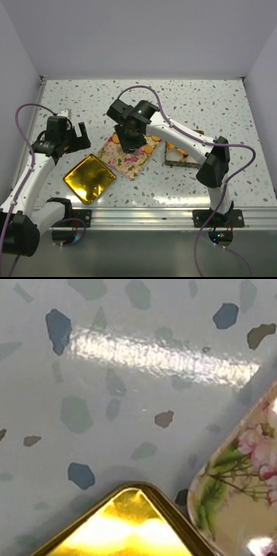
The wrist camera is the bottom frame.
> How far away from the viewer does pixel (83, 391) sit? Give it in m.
Maybe 0.26 metres.
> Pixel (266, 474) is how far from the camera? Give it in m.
Roughly 0.28 metres from the viewpoint.
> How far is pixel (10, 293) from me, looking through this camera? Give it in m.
Depth: 0.25 metres.
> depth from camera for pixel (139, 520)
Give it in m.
Maybe 0.27 metres.
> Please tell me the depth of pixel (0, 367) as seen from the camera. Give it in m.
I'd estimate 0.25 metres.
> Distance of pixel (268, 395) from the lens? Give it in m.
It's roughly 0.28 metres from the lens.
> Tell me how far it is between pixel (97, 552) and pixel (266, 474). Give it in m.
That's roughly 0.10 metres.
